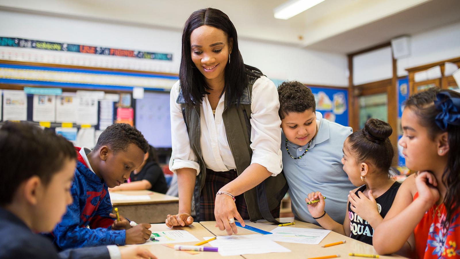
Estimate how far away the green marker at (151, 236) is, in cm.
133.4
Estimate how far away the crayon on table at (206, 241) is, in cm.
121.5
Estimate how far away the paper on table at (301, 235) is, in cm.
135.4
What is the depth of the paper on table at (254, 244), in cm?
118.8
